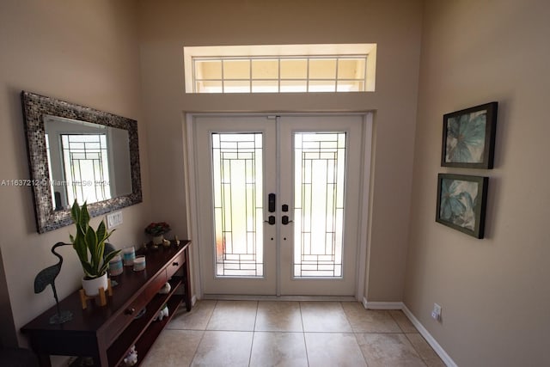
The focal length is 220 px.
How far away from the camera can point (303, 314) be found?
2.30 m

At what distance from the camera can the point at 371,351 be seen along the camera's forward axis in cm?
185

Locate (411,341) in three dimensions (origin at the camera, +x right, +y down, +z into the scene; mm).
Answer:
(1217, 1413, 1957)

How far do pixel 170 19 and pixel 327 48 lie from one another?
157 centimetres

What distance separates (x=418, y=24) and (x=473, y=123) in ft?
4.05

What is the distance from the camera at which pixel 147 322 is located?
168cm

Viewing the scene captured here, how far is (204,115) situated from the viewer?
7.67 ft

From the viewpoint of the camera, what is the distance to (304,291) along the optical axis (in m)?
2.56

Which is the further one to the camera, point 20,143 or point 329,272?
point 329,272

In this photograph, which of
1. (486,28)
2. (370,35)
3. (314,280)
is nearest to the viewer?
(486,28)

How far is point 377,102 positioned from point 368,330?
2200mm

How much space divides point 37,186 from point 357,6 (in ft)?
9.28

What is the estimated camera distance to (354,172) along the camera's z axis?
2.38 meters

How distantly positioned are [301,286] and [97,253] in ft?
6.59

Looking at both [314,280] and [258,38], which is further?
[314,280]

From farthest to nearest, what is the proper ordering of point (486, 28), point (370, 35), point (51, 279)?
point (370, 35) > point (486, 28) > point (51, 279)

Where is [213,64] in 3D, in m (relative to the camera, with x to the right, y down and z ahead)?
(-0.66, -1.28, 2.37)

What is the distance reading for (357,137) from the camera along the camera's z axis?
2344mm

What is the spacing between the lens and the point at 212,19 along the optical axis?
2.11 metres

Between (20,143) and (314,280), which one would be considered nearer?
(20,143)

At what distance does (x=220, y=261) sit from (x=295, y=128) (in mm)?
1750

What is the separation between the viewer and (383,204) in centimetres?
227

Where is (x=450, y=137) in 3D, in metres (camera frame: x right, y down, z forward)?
(1.36, -0.36, 1.70)
